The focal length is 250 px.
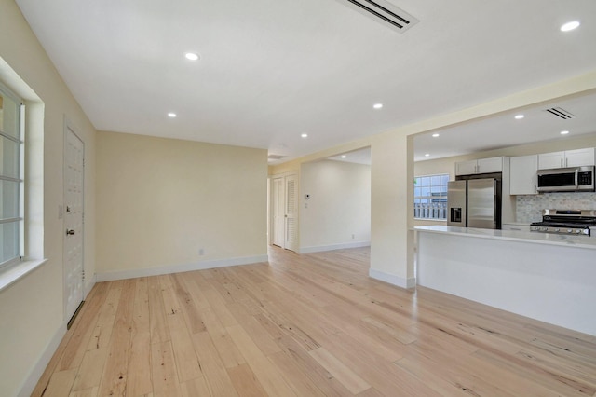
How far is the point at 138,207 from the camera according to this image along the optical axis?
4.59 m

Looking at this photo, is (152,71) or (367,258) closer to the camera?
(152,71)

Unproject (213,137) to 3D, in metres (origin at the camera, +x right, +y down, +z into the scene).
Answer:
(-1.59, -1.15, 4.81)

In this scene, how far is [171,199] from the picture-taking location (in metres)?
4.86

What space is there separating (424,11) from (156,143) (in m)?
4.65

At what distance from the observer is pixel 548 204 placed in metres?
5.00

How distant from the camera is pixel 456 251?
3.75m

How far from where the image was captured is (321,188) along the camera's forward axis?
7.07 m

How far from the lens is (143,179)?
463 centimetres

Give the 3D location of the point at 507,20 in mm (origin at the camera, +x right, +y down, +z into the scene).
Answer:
(1372, -1170, 1671)

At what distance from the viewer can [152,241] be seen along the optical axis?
4676mm

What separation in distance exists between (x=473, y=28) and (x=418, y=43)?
343 mm

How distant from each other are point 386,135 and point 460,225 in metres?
3.21

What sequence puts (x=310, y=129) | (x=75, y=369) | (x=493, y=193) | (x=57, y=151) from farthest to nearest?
(x=493, y=193), (x=310, y=129), (x=57, y=151), (x=75, y=369)

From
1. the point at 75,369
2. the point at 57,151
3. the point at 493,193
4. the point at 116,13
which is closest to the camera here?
the point at 116,13

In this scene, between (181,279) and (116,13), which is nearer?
(116,13)

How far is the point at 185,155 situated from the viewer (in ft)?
16.4

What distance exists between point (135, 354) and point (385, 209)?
379 cm

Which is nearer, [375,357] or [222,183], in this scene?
[375,357]

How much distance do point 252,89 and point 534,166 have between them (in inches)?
220

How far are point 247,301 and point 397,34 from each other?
3346mm

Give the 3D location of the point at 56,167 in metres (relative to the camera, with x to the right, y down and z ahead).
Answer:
(-2.28, -0.29, 2.41)

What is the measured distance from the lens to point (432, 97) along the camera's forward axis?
2891mm
